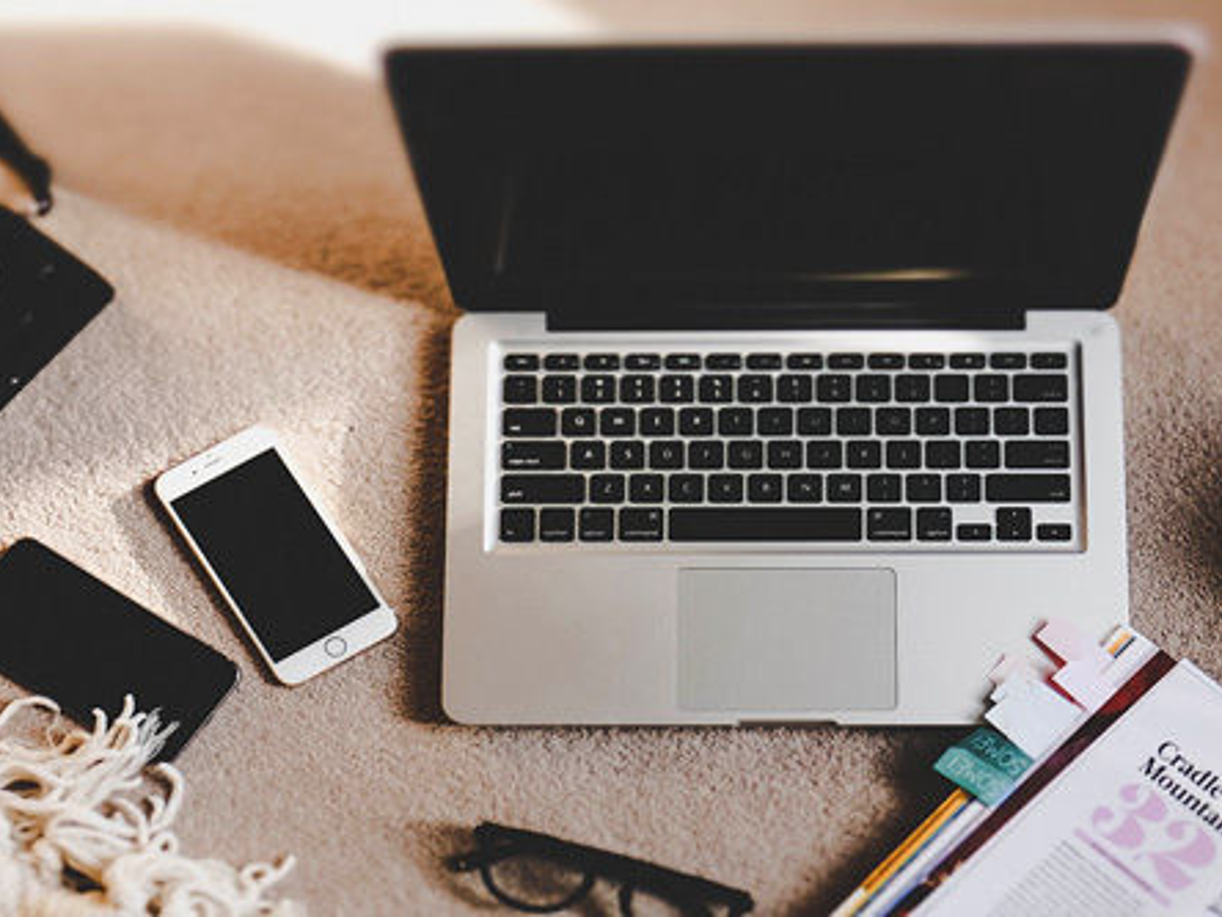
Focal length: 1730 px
- What size is the laptop keyboard along its longest edge?
- approx. 26.5 cm
- The white smartphone seen at (x=273, y=557) less wide than 3 cm?
- no
- Is the silver laptop small enough across to fit a 70 cm opening?
- yes
- The laptop keyboard is how far from the camera?
- approx. 79.5 cm
